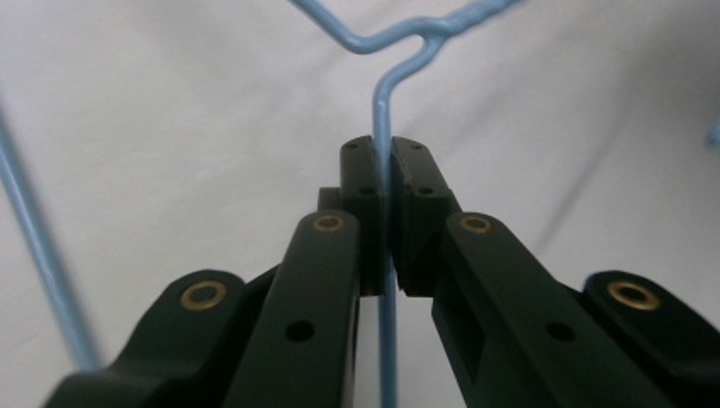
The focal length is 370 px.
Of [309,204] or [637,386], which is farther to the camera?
[309,204]

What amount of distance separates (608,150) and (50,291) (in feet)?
0.699

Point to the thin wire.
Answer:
[384,119]

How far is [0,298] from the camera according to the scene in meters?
0.097

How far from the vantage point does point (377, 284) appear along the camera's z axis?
9.2cm

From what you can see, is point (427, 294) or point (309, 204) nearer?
point (427, 294)

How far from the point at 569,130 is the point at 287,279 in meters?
0.151

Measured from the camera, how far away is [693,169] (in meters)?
0.179

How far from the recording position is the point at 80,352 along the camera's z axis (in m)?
0.099

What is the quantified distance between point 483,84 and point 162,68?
0.121 m

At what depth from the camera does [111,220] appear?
10.7 centimetres

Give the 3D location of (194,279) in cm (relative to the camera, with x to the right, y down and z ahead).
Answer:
(-3.0, 1.4, 6.6)

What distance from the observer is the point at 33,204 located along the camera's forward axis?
4.06 inches

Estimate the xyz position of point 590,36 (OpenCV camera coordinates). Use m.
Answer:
(0.111, -0.081, 0.176)

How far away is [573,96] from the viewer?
0.165 metres

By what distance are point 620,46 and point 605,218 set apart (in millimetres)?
90

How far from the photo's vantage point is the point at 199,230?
0.371 ft

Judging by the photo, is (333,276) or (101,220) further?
(101,220)
